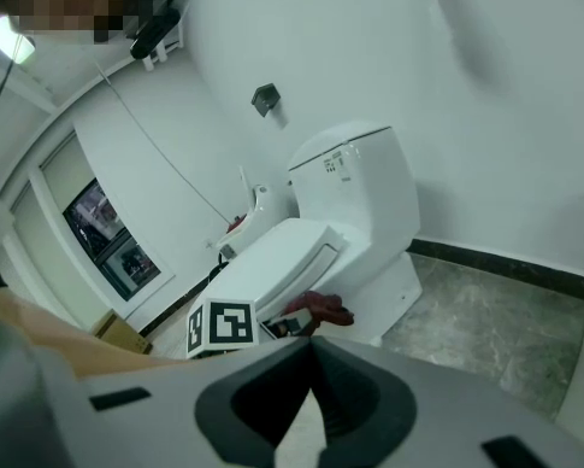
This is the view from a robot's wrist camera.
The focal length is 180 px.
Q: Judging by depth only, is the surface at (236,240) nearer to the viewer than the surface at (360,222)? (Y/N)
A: N.
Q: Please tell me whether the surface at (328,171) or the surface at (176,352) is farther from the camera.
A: surface at (176,352)
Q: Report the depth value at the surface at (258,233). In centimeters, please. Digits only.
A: 132.3
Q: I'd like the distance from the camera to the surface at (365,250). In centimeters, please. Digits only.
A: 38.9
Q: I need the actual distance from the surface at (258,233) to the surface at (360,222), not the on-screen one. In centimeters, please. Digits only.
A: 98.7
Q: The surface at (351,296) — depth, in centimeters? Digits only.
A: 41.7
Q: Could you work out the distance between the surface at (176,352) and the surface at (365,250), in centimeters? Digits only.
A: 165.2
